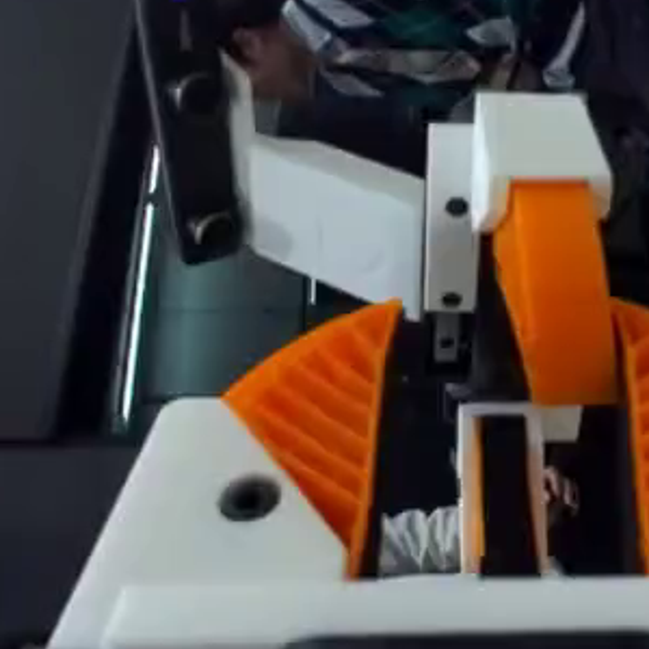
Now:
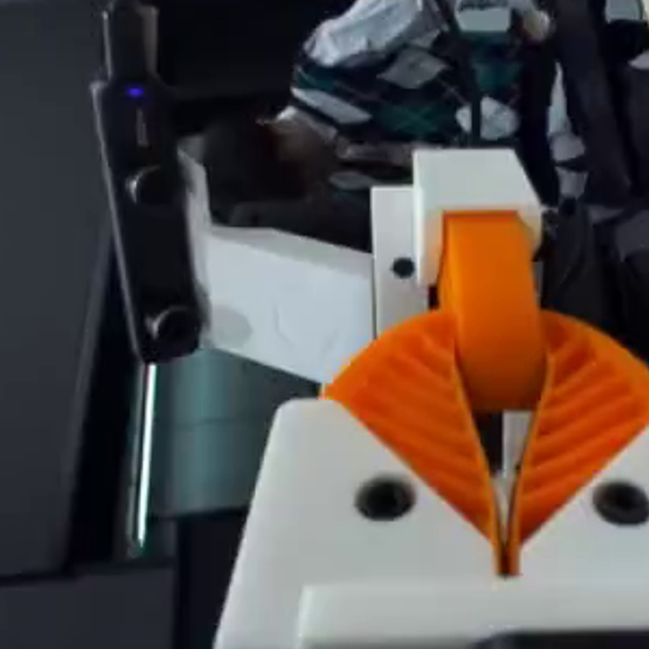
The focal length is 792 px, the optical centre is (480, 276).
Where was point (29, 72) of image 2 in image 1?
out of view
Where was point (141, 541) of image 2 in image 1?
[125, 420]
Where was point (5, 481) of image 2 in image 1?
out of view
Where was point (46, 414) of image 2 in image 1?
[39, 288]
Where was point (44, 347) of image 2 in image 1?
[39, 222]
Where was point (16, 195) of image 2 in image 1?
[15, 64]
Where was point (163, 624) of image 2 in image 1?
hidden
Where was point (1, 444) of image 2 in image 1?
out of view
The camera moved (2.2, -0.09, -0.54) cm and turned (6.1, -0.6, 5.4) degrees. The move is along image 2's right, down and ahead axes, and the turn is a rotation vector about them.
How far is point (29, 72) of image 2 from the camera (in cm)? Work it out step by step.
In image 1: out of view, so can't triangulate
Depth ~ 318.4 cm
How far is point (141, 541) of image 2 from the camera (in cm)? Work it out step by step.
In image 1: (125, 420)
Lens distortion: small
Corrected for the turn = (125, 420) rotated by (-6.1, 0.6, -5.4) degrees = (145, 542)
Shift in x = 145 - 141 = 4 px, too small to triangulate
Depth ~ 260.5 cm
